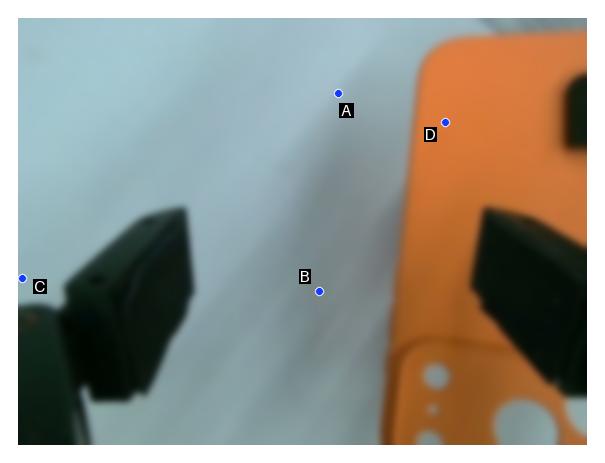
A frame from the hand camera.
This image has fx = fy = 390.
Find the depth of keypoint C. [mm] About 175 mm from the camera.
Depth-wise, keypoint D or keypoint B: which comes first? Keypoint D is the nearer one.
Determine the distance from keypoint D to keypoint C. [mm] 191 mm or so.
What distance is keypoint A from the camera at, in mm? Its depth is about 213 mm.
